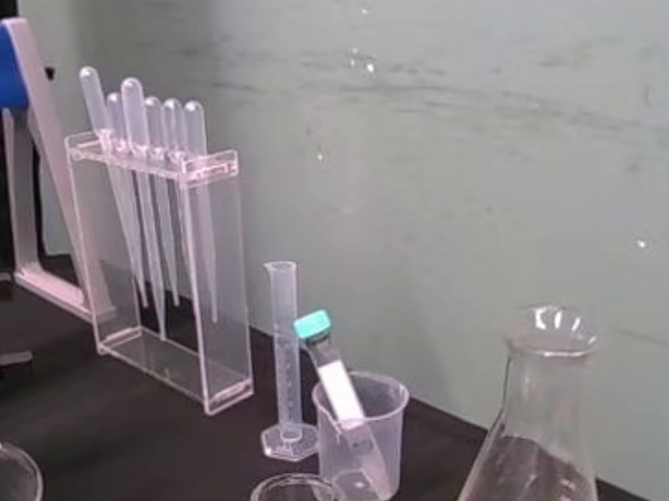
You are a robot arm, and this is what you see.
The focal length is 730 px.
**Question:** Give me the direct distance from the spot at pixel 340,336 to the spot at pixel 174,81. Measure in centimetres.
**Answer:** 46.1

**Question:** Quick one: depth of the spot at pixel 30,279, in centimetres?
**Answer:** 76.2

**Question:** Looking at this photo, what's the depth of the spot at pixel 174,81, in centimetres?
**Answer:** 110.5

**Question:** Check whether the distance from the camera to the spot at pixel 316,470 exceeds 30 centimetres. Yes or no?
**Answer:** yes

